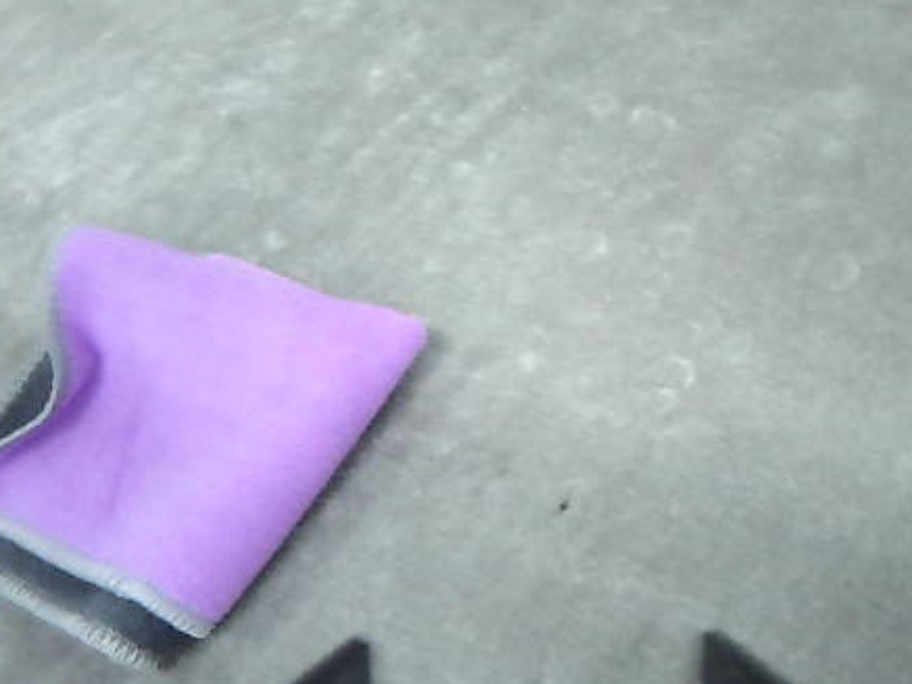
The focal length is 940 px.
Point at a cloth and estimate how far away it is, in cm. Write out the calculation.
Position in the image: (190, 432)
Edge pixels: (60, 627), (257, 267)
Apparent span = √((257 - 60)² + (627 - 267)²) = 410 px
True span ≈ 13.3 cm
Depth = focal length · true span / apparent span = 940 · 13.3 / 410 = 30.5 cm
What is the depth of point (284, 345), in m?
0.313
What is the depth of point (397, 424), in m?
0.309
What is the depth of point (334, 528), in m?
0.293
